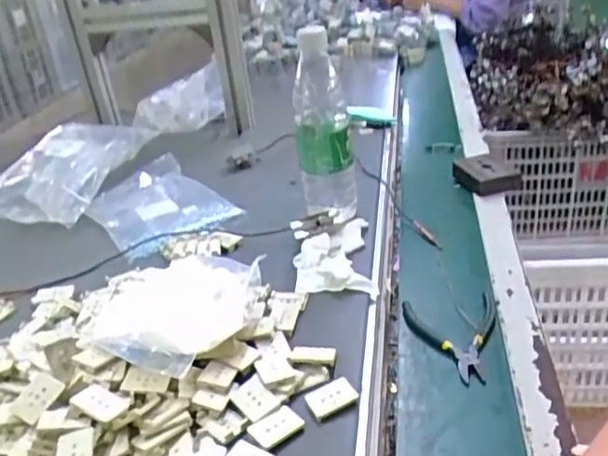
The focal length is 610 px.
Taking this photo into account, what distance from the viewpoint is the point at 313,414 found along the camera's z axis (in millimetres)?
481

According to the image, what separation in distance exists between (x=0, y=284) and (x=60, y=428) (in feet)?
1.00

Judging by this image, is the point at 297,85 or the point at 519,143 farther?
the point at 519,143

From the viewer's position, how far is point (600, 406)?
1008 mm

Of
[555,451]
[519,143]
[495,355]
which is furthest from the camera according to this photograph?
[519,143]

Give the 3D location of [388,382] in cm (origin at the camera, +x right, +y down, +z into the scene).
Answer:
(7.8, 14.3, 56.6)

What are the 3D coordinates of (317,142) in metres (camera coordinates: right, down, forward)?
(0.016, -0.094, 0.680)

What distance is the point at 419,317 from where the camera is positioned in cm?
61.9

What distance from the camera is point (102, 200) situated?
2.779 feet

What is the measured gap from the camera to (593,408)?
39.69 inches

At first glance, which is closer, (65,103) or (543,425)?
(543,425)

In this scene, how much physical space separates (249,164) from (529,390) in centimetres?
52.7

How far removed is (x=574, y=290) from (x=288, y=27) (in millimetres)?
876

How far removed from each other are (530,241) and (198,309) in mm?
1202

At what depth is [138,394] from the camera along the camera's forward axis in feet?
1.63

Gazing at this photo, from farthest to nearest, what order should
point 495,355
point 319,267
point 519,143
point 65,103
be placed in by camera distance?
1. point 519,143
2. point 65,103
3. point 319,267
4. point 495,355

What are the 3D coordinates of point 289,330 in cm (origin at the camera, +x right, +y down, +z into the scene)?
(-1.4, 9.4, 56.4)

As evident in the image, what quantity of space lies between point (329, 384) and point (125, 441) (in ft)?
0.53

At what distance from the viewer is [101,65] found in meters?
1.02

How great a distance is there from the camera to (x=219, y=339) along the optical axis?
52.5cm

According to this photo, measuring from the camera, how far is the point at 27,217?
2.582ft

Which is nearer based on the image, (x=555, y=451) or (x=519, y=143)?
(x=555, y=451)

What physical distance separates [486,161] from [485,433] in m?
0.47
